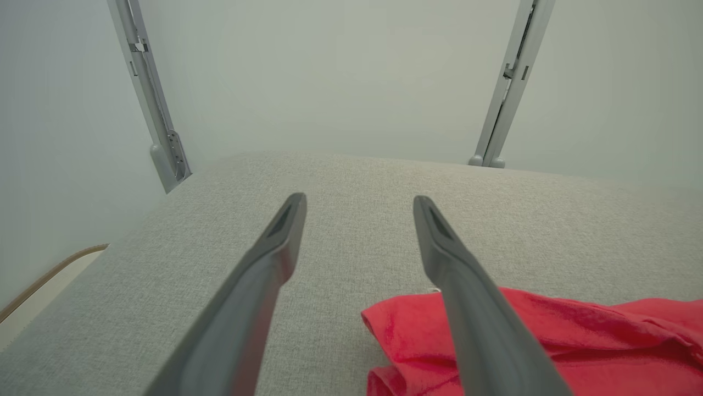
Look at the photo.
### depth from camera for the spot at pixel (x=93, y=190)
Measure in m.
0.575 meters.

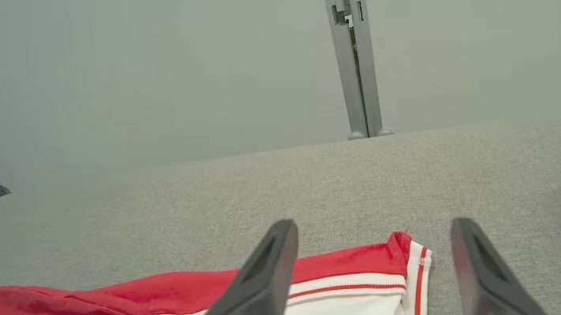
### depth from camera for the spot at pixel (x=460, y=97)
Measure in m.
0.786 meters.

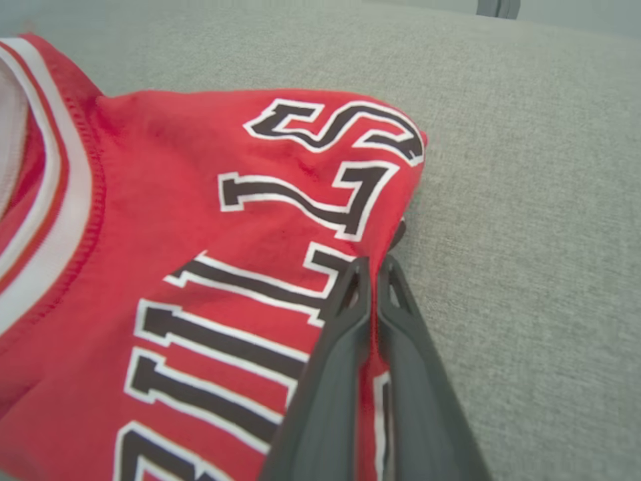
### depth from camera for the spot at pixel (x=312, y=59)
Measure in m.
0.245 meters.

